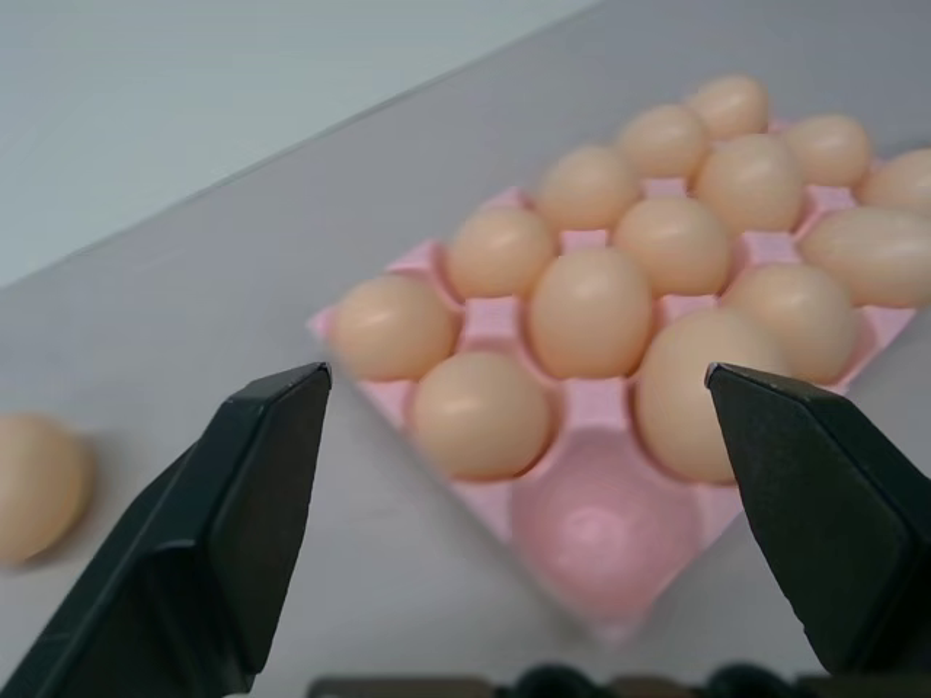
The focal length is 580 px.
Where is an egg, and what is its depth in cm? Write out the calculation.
Location: (589, 313)
Edges: (589, 249), (589, 377)
Apparent size = 377 − 249 = 128 px
True size ≈ 3.9 cm
Distance from the camera = focal length × true size / apparent size = 580 × 3.9 / 128 = 17.7 cm
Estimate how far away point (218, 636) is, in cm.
6.5
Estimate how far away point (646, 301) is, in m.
0.177
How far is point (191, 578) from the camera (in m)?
0.061
